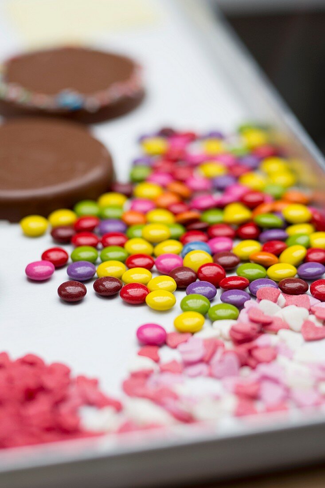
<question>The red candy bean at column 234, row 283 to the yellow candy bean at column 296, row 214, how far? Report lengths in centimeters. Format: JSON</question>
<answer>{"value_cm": 4.8}</answer>
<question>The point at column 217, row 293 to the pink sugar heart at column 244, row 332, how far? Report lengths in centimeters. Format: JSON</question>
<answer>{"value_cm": 3.0}</answer>
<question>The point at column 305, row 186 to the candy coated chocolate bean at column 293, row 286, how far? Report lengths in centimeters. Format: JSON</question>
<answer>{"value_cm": 7.3}</answer>
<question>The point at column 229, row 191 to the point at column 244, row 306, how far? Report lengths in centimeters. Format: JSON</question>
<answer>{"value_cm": 7.5}</answer>
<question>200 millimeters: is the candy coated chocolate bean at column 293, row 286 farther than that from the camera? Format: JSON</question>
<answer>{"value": true}</answer>
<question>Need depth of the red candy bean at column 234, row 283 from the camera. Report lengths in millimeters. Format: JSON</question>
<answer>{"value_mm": 269}</answer>
